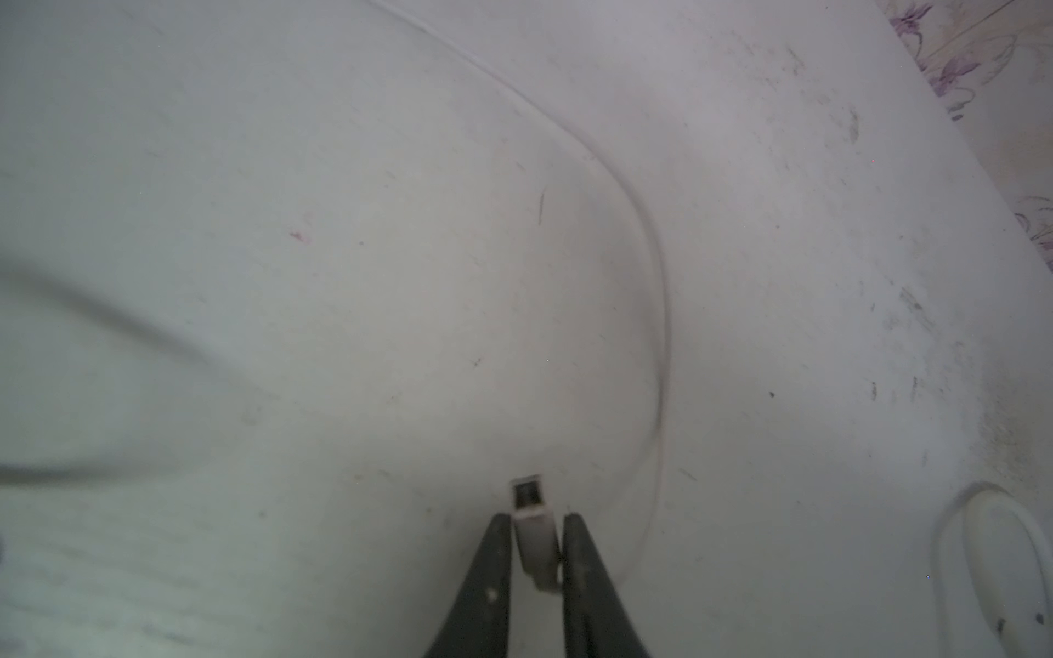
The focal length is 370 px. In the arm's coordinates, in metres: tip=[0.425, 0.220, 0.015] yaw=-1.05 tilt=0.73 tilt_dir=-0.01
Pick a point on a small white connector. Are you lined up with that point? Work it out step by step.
Small white connector: pixel (532, 500)
Where the gripper would land if it went straight down: (527, 538)
Offset right in the picture ≈ 0.003 m
Offset up in the picture ≈ 0.007 m
Picture right, in the arm's axes = (cos(yaw), sin(yaw)) = (cos(-1.05), sin(-1.05)) = (0.498, -0.867)
Picture up, in the arm's axes = (-sin(yaw), cos(yaw)) = (0.867, 0.498)
Move = offset right · picture right + offset up · picture up = 0.003 · (0.498, -0.867) + 0.007 · (0.867, 0.498) = (0.008, 0.001) m
New position = tip + move = (0.425, 0.220) + (0.008, 0.001) = (0.433, 0.221) m
Distance to move = √(0.008² + 0.001²) = 0.008 m
Lined up (within 0.02 m)? 0.008 < 0.02, so yes
